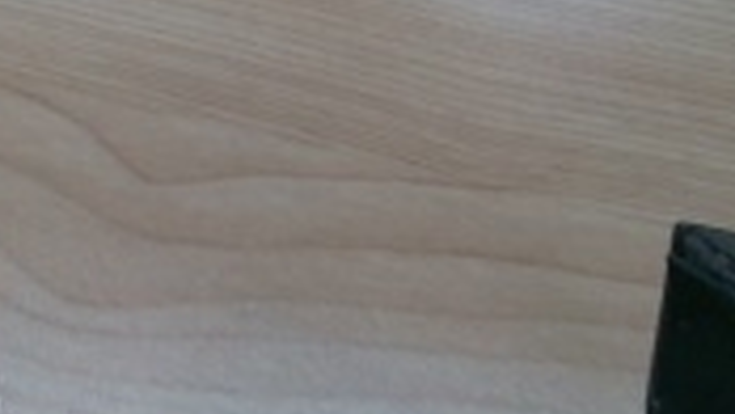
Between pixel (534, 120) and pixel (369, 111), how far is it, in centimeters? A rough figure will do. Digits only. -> 3
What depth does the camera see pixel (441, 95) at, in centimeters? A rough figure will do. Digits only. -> 17
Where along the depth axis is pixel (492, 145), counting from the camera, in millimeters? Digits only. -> 162
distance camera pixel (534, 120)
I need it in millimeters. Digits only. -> 166
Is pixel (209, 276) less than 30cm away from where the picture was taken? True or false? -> true
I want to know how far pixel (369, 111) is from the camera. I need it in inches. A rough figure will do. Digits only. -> 6
